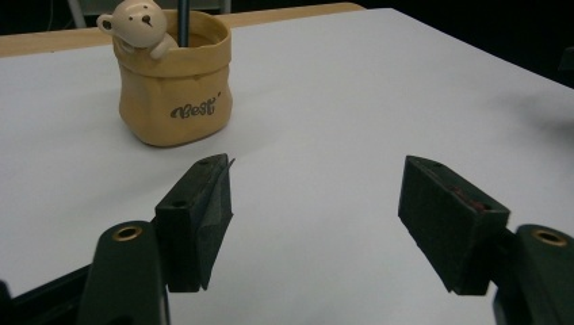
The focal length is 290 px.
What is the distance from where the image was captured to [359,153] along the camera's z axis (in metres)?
0.260

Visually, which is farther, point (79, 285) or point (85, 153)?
point (85, 153)

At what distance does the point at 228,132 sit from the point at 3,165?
0.150 metres

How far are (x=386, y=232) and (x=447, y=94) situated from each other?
25.8 centimetres

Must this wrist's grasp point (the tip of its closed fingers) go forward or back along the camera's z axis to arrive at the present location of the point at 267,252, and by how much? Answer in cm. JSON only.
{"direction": "forward", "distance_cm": 6.4}

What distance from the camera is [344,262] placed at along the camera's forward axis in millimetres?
181

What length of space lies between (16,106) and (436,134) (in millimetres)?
376

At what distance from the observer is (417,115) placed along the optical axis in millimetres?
324

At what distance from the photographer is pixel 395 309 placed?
0.541 ft

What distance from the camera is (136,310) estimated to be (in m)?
0.048

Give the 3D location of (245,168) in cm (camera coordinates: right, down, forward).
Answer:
(-3.2, 0.4, 22.4)

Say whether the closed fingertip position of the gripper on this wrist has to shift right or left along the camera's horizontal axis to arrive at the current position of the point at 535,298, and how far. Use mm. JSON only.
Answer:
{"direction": "right", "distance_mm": 35}

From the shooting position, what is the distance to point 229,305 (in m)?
0.152

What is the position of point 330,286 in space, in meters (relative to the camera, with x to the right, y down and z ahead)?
(0.025, 0.071, 0.168)

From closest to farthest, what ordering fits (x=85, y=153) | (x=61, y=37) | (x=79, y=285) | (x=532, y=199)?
(x=79, y=285)
(x=85, y=153)
(x=532, y=199)
(x=61, y=37)

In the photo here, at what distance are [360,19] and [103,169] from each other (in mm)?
500

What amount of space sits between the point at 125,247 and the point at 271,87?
0.272 metres

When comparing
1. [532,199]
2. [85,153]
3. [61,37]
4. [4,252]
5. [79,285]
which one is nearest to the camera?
[79,285]

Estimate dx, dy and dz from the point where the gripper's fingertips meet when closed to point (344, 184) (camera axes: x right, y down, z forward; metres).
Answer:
(0.035, 0.009, 0.115)

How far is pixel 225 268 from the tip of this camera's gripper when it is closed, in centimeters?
8.6

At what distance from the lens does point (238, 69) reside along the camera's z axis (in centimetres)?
33.1

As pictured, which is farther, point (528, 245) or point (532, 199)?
point (532, 199)

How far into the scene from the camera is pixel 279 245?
181 millimetres

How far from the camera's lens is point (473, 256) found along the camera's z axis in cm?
7.1

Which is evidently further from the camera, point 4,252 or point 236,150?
point 236,150

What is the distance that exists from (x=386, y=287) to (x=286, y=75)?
0.250m

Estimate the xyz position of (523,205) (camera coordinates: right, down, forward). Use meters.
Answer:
(0.199, 0.036, 0.246)
